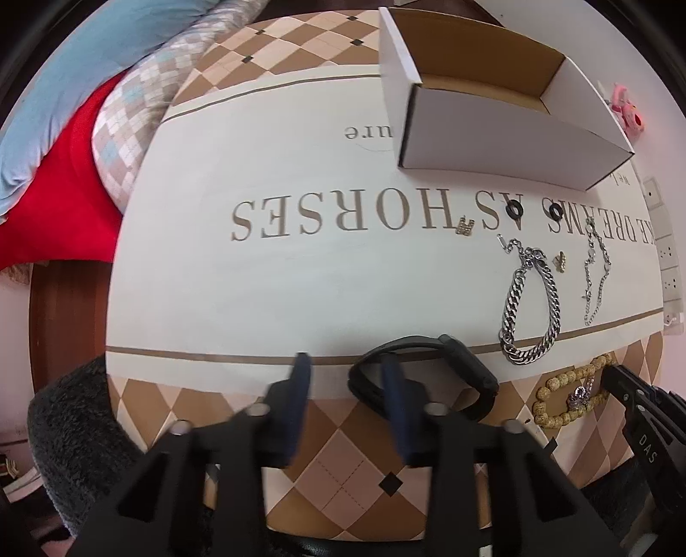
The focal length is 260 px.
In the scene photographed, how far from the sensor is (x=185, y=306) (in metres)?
0.15

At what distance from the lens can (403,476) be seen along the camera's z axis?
13.1 centimetres

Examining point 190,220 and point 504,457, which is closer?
point 504,457

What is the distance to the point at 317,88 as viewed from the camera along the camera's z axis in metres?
0.18

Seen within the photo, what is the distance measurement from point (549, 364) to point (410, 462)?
138 millimetres

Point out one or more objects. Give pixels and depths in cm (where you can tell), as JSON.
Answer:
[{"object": "lettered cloth", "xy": [300, 279], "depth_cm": 15.3}, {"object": "red cover", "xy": [64, 172]}, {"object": "black smartwatch", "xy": [429, 377], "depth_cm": 14.0}, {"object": "open white box", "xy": [493, 103], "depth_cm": 8.9}]

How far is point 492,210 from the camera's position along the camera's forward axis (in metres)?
0.15

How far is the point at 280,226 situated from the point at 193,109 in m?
0.18

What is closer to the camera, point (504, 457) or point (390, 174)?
point (504, 457)

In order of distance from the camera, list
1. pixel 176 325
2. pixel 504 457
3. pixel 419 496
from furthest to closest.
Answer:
pixel 176 325, pixel 419 496, pixel 504 457

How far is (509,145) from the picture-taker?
0.12 metres

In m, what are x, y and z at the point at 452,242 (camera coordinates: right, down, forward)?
(0.066, -0.030, 0.150)

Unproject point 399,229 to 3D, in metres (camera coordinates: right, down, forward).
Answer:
(0.033, -0.037, 0.153)

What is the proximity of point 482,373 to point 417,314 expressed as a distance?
0.05m

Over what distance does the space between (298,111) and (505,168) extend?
16.3 centimetres

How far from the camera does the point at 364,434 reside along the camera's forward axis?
137 millimetres

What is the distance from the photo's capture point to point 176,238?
0.536ft

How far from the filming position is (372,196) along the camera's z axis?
0.517 feet
